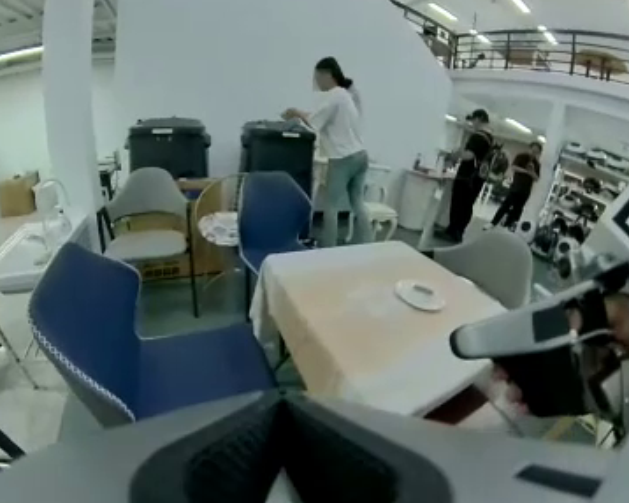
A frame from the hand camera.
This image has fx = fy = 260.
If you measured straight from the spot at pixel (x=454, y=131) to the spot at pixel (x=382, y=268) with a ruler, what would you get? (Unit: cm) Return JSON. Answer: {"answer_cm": 444.3}
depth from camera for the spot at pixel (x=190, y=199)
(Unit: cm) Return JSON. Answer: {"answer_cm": 157.8}
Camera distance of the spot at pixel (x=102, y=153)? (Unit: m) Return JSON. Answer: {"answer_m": 3.184}
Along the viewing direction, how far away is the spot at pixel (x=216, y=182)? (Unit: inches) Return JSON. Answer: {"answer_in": 63.0}
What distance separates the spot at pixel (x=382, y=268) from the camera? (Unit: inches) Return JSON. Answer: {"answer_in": 35.2}
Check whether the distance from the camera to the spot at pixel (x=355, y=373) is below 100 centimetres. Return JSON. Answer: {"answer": true}
